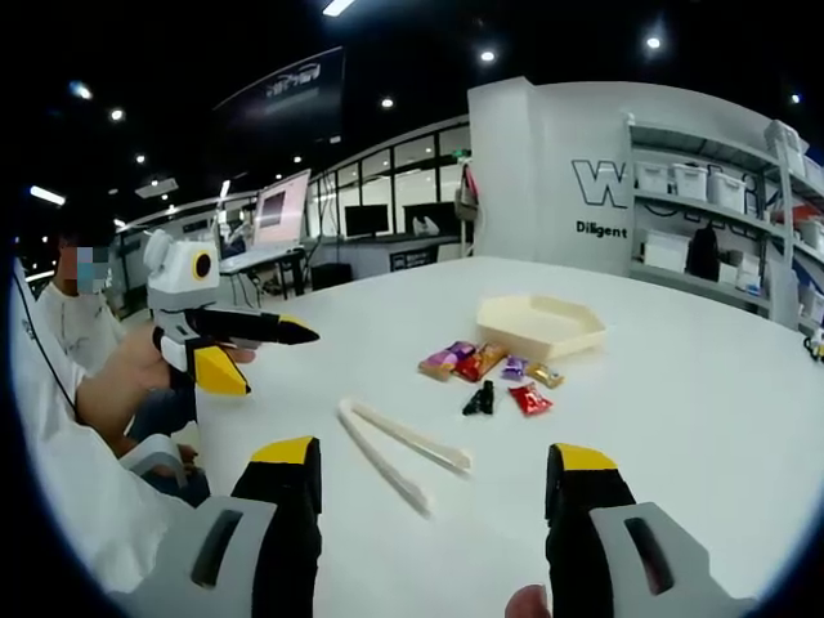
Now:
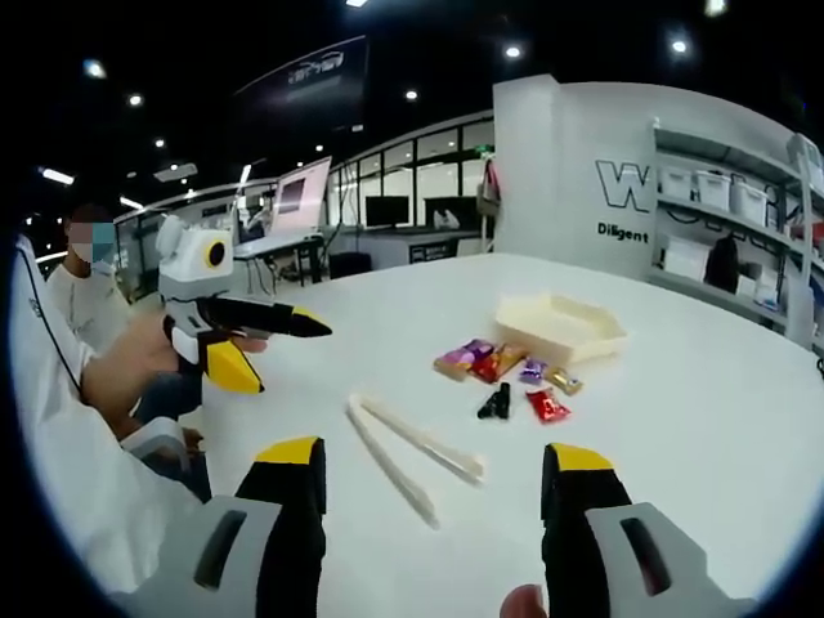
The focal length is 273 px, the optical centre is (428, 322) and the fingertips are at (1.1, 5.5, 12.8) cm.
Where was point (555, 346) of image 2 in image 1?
[534, 344]
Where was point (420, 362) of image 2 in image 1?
[405, 365]
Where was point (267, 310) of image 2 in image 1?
[254, 320]
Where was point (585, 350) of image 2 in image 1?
[564, 346]
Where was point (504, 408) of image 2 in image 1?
[488, 404]
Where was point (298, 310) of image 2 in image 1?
[284, 318]
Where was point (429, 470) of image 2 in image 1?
[419, 466]
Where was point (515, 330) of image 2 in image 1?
[495, 330]
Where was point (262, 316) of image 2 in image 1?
[249, 326]
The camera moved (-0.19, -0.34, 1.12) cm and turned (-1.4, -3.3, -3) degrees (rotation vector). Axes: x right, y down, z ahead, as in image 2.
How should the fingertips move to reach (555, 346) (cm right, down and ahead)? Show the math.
In image 1: (534, 344)
Lens distortion: small
With the camera's turn undone = (534, 344) rotated by (1.4, 3.3, 3) degrees = (551, 344)
Disparity in x = 551 − 555 = -4 px, too small to triangulate
Depth ≈ 29.2 cm
Right of the camera ≈ 14.7 cm
Down from the camera ≈ 2.8 cm
Offset = (right, down, depth) − fingertips = (14.7, 2.8, 29.2) − (1.1, 5.5, 12.8) = (13.6, -2.7, 16.4) cm
If I closed now, would that point be between the fingertips? no
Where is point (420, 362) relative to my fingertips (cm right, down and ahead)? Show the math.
In image 1: (405, 365)
Lens distortion: small
With the camera's turn undone = (405, 365) rotated by (1.4, 3.3, 3) degrees = (419, 357)
Disparity in y = 357 − 362 = -5 px, too small to triangulate
Depth ≈ 32.3 cm
Right of the camera = (x − centre x) × depth ÷ focal length = (420 − 428) × 32.3 ÷ 273 = -0.9 cm
Down from the camera = (y − centre y) × depth ÷ focal length = (362 − 322) × 32.3 ÷ 273 = 4.7 cm
Offset = (right, down, depth) − fingertips = (-0.9, 4.7, 32.3) − (1.1, 5.5, 12.8) = (-2.0, -0.8, 19.5) cm
If I closed now, would that point be between the fingertips? no
